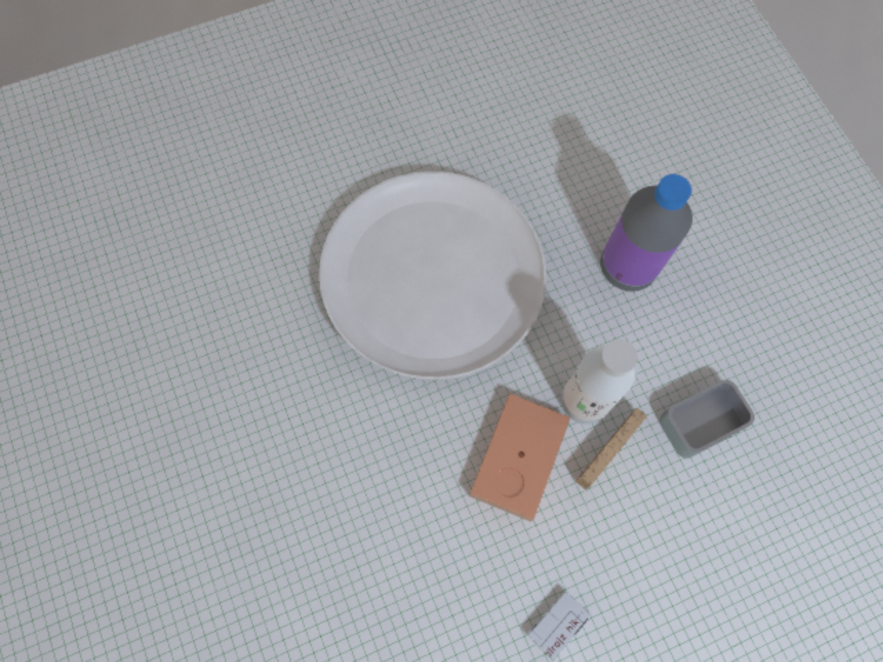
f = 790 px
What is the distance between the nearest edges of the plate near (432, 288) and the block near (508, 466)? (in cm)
3.4 centimetres.
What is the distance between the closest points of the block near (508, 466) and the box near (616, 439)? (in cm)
2.7 centimetres.
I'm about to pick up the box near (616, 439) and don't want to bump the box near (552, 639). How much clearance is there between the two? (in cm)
9.8 centimetres.
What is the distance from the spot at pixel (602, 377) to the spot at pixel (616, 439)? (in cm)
10.8 centimetres.
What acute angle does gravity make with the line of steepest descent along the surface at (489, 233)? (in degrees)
90 degrees.
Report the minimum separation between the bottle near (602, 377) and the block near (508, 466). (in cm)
0.6 centimetres.
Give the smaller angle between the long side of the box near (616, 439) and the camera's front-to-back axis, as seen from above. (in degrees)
37 degrees.
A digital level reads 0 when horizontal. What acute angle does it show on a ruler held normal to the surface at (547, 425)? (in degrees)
90 degrees.
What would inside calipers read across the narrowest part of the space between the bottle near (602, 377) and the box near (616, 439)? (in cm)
1.8 centimetres.
